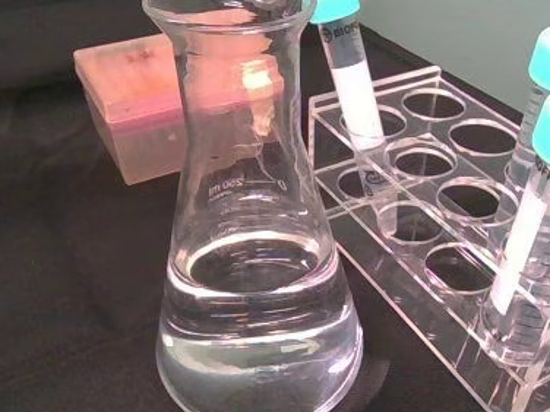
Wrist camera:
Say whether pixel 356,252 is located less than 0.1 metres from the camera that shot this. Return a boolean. false
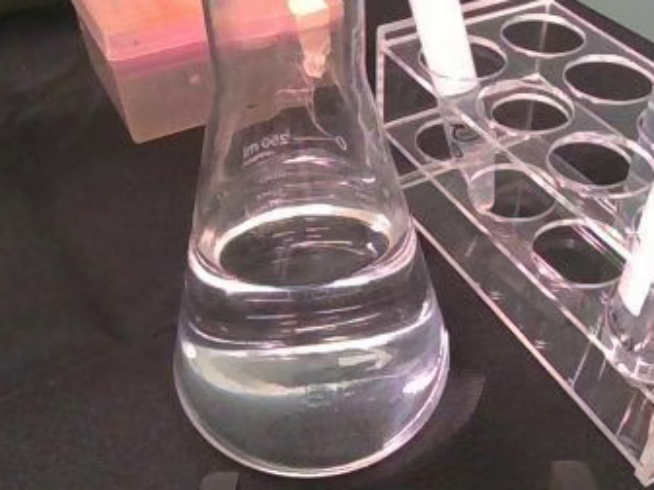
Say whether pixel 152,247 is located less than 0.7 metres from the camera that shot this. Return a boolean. true
